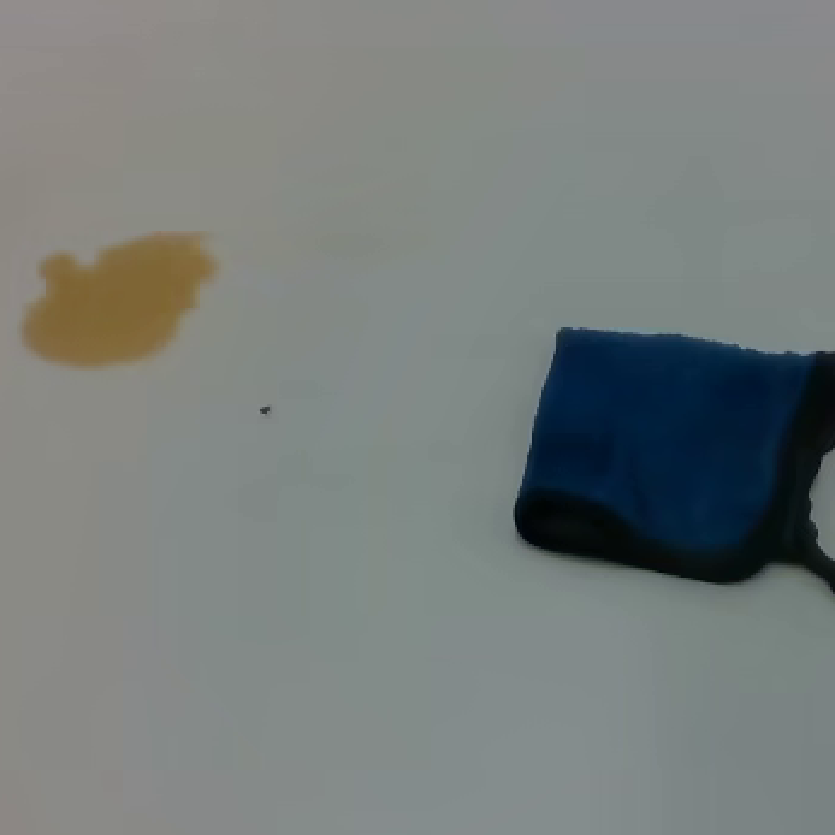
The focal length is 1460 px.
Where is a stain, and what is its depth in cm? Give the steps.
Pixel: (114, 294)
Endpoints: (20, 323), (208, 283)
Apparent size = √((208 - 20)² + (323 - 283)²) = 192 px
Actual size ≈ 7.8 cm
Depth = focal length · actual size / apparent size = 1460 · 7.8 / 192 = 59.3 cm
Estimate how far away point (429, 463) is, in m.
0.573
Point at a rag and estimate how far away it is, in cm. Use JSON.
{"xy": [682, 460], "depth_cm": 55.7}
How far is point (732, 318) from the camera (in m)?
0.613
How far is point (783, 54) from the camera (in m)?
0.699
